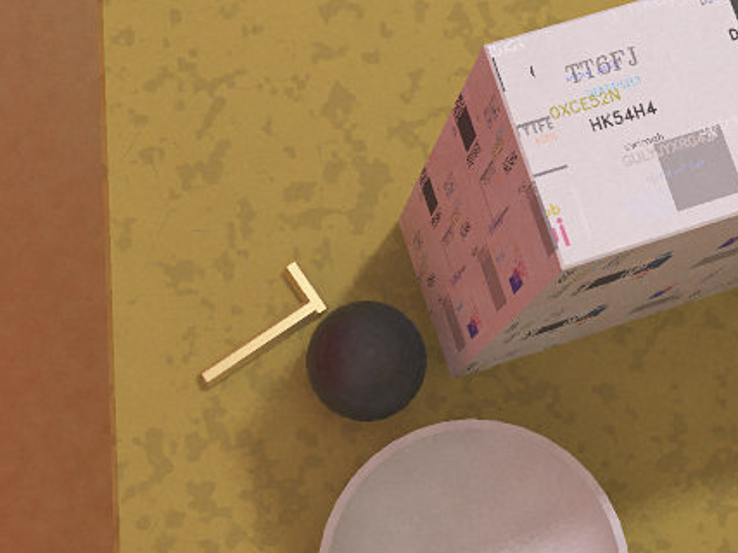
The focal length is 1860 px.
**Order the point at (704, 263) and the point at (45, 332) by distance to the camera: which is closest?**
The point at (704, 263) is closer to the camera.

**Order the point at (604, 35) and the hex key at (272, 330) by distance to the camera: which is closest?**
The point at (604, 35) is closer to the camera.

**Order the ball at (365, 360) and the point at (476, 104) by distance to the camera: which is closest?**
The point at (476, 104) is closer to the camera.

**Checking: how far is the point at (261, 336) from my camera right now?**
627 mm, roughly.

